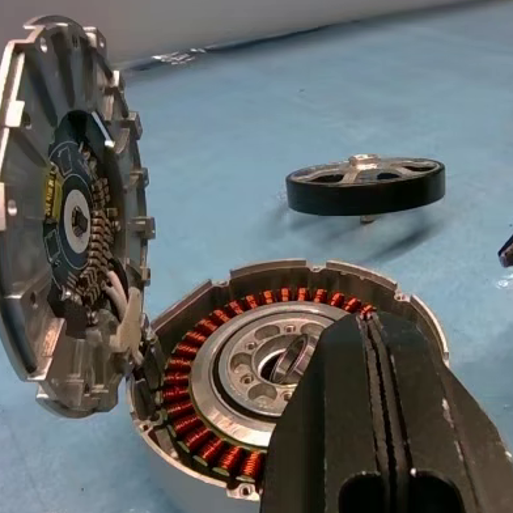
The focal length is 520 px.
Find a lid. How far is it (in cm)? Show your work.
Position in the image: (66, 274)
Edge pixels: (56, 17), (77, 417)
Apparent span = √((77 − 56)² + (417 − 17)²) = 401 px
Physical span ≈ 8.8 cm
Distance from the camera = focal length × physical span ÷ apparent span = 520 × 8.8 ÷ 401 = 11.4 cm
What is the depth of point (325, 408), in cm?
7.0
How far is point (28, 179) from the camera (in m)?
0.096
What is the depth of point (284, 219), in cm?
30.9
